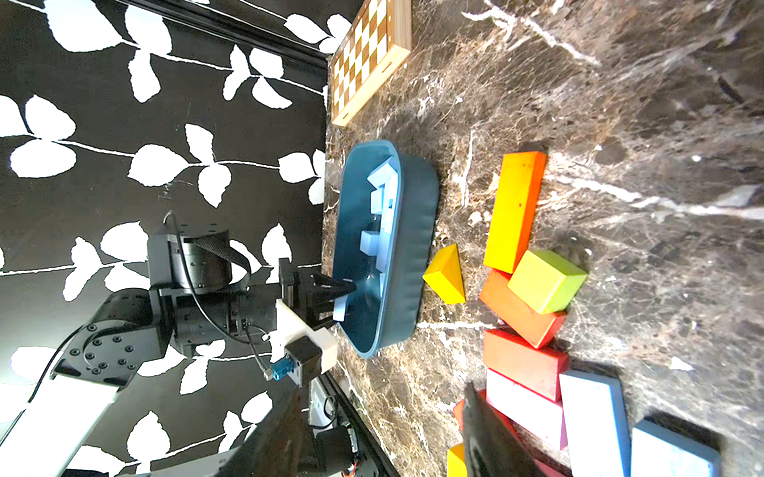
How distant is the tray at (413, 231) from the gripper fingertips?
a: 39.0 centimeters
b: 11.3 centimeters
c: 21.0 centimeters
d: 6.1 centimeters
c: 21.0 centimeters
